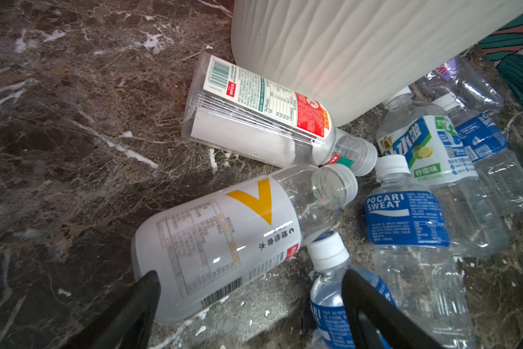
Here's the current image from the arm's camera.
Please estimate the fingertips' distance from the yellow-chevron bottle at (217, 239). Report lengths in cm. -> I estimate 3.2 cm.
